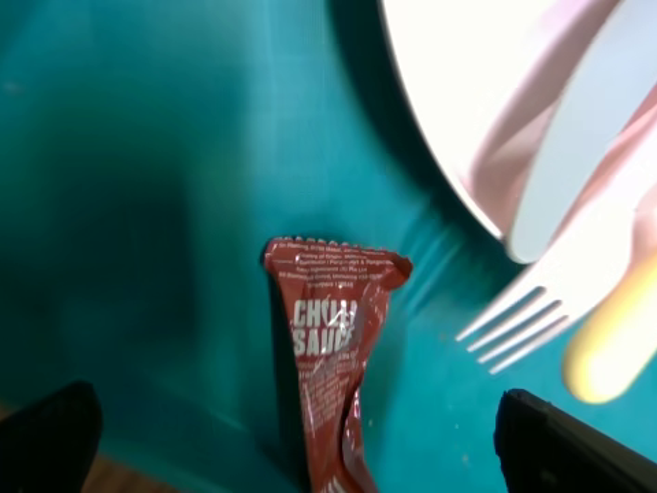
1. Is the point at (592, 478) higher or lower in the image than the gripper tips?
lower
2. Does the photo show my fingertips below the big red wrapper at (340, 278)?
yes
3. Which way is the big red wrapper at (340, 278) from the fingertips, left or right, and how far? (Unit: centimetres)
right: 1.0 centimetres
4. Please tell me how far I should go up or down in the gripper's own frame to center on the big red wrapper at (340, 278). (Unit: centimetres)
up: 1.9 centimetres
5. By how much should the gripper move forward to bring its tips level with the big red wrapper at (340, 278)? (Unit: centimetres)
about 2.2 centimetres
